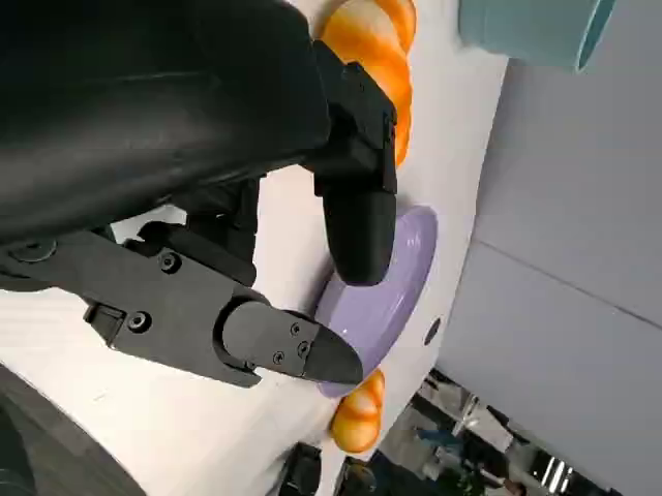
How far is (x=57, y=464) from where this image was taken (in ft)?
3.216

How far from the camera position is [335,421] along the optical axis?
475 millimetres

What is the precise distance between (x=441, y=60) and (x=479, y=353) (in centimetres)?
60.3

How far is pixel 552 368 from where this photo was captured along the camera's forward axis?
676 millimetres

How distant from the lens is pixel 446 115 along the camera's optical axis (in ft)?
1.249

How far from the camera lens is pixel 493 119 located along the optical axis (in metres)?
0.523

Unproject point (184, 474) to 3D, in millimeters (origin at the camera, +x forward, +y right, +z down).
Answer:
(280, -105, 157)

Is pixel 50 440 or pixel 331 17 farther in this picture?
pixel 50 440

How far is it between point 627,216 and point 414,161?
302mm

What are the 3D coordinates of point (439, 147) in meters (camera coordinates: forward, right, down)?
(0.399, 0.100, -0.101)

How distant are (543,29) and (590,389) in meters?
0.590

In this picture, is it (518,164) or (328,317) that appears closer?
(328,317)

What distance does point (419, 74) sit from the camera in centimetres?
31.0

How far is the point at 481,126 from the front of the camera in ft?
1.551

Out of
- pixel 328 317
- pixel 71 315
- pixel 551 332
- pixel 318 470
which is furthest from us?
pixel 551 332

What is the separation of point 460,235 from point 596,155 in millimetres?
198

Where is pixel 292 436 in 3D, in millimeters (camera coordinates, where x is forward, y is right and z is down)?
(407, -44, 188)

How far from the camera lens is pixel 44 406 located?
0.937m

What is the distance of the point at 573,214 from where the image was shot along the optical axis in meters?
0.521

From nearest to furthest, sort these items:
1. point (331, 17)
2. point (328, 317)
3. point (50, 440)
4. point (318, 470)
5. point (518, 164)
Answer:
point (331, 17) < point (328, 317) < point (318, 470) < point (518, 164) < point (50, 440)

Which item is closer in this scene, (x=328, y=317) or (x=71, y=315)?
(x=71, y=315)

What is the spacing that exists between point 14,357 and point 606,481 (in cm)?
91.8

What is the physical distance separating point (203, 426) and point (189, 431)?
0.45 inches
